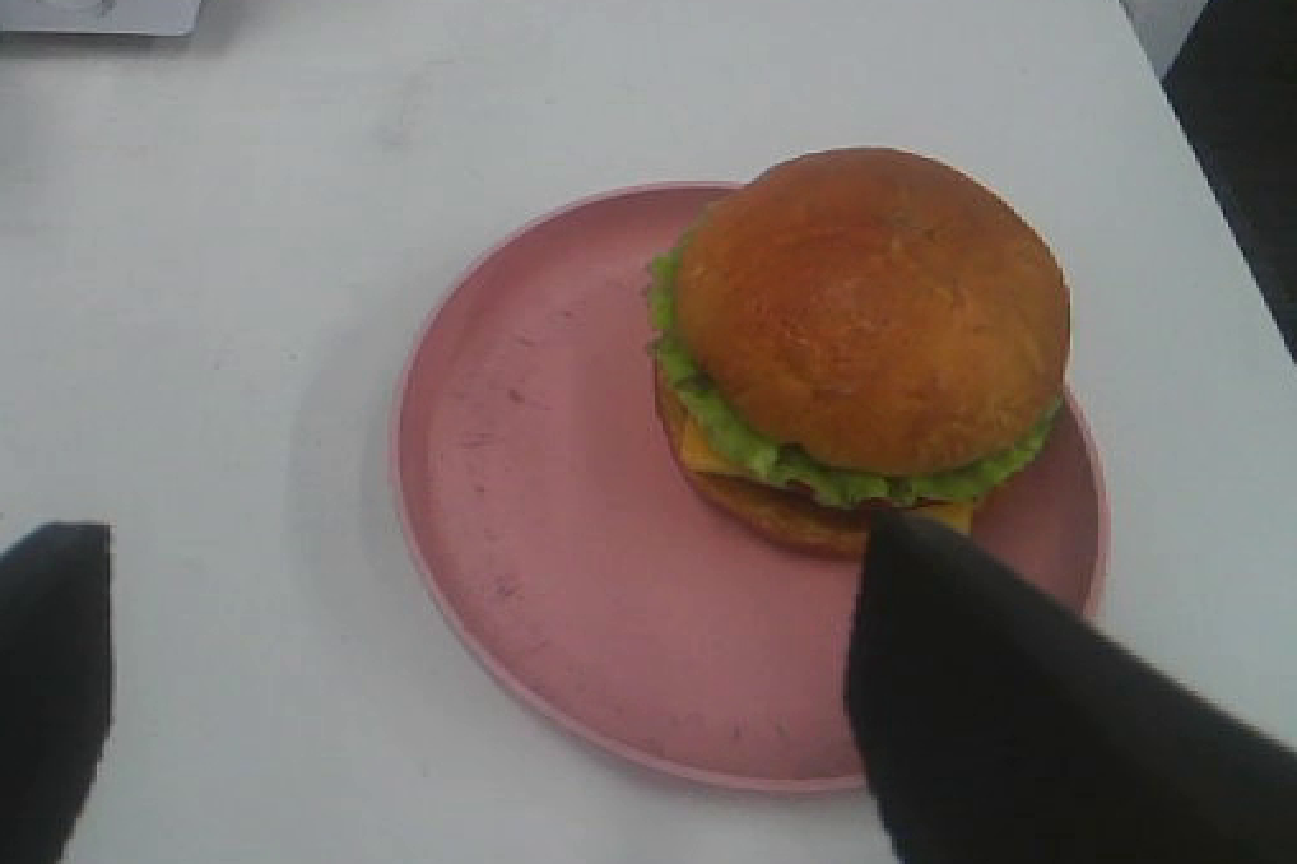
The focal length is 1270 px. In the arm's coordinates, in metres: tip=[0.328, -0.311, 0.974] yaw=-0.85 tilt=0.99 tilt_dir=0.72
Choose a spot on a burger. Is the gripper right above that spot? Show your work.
Burger: pixel (862, 350)
Going straight down, the gripper lands: below the picture
Offset right in the picture ~ 0.101 m
Offset up in the picture ~ 0.129 m
Picture right, in the arm's axes = (cos(yaw), sin(yaw)) = (cos(-0.85), sin(-0.85)) = (0.660, -0.751)
Picture up, in the arm's axes = (-sin(yaw), cos(yaw)) = (0.751, 0.660)
Move = offset right * picture right + offset up * picture up = 0.101 * (0.660, -0.751) + 0.129 * (0.751, 0.660) = (0.164, 0.009) m
New position = tip + move = (0.328, -0.311) + (0.164, 0.009) = (0.492, -0.302) m
Distance to move = sqrt(0.164**2 + 0.009**2) = 0.164 m
Lined up (within 0.02 m)? 0.164 >= 0.02, so no
